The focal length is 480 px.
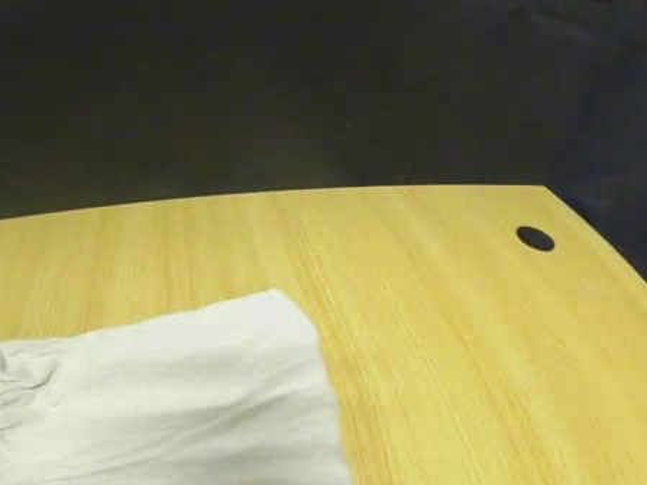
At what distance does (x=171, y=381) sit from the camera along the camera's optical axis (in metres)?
0.312

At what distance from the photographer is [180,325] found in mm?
365

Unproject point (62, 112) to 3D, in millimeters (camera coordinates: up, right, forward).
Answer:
(173, -267, 432)

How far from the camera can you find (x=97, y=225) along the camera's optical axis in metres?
0.548

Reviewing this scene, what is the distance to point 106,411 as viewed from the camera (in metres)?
0.281

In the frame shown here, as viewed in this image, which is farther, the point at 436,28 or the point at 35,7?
the point at 436,28

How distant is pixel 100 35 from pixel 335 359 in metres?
0.412

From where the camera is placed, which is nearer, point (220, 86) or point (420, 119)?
point (220, 86)

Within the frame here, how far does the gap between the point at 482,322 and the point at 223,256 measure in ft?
0.945

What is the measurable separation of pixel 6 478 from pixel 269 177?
0.487m

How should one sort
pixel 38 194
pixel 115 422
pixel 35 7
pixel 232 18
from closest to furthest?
pixel 115 422
pixel 35 7
pixel 232 18
pixel 38 194

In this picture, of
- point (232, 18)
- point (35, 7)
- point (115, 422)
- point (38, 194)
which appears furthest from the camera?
point (38, 194)

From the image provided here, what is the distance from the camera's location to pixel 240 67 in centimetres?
46.4

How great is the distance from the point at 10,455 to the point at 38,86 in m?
0.411

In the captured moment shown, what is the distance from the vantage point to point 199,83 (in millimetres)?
462

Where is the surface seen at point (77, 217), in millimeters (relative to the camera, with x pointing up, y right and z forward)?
(44, -325, 559)

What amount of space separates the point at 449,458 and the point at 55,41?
1.784ft

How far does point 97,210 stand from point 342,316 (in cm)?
35.1

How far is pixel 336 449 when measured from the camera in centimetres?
26.5

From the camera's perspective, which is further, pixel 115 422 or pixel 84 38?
pixel 84 38

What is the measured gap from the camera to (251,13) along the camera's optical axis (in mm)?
420

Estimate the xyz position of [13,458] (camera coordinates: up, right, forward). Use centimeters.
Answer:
(-16.8, -19.9, 22.9)

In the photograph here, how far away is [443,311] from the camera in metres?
0.453
